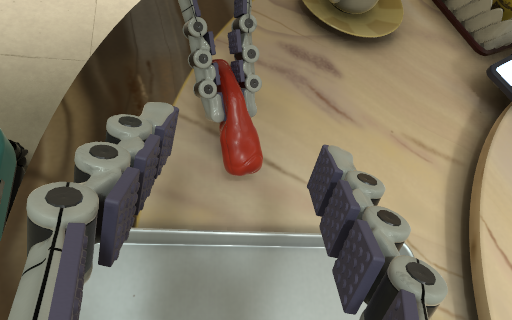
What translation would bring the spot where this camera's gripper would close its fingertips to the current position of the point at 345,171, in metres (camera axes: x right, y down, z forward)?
(0.038, 0.001, -0.005)

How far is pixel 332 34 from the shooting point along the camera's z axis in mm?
483

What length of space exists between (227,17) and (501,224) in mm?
367

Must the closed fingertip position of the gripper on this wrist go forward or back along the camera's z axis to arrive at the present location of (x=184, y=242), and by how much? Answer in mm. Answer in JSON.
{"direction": "forward", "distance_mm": 166}

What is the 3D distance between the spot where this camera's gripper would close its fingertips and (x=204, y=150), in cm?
21.9

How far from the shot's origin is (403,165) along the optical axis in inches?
16.17

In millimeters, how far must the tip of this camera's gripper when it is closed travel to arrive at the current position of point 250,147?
158

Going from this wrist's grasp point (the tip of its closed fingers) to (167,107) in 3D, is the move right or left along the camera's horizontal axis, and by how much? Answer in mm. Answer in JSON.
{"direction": "left", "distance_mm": 31}

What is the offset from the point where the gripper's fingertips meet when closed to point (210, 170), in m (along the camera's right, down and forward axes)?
(-0.038, 0.007, 0.206)

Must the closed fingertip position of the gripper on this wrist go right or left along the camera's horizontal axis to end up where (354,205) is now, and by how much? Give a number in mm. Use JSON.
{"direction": "right", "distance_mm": 36}

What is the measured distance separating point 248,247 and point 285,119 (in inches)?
5.74

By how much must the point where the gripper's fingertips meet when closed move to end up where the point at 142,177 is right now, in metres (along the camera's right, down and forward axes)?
(-0.031, 0.002, -0.033)

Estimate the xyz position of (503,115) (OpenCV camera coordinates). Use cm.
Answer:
(28.8, -5.2, 44.1)

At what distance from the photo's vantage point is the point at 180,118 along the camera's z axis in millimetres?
374

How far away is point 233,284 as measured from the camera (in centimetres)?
31.0

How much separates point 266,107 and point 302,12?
0.166 m

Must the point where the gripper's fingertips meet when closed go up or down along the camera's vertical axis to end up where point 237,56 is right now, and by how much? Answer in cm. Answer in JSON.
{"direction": "up", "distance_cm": 9.1}

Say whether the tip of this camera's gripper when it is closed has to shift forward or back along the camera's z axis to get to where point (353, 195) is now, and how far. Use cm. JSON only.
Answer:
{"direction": "back", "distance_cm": 2.1}

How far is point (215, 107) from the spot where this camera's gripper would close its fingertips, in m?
0.169

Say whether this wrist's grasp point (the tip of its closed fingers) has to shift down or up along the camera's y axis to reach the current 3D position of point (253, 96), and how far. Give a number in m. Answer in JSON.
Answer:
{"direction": "up", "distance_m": 0.057}
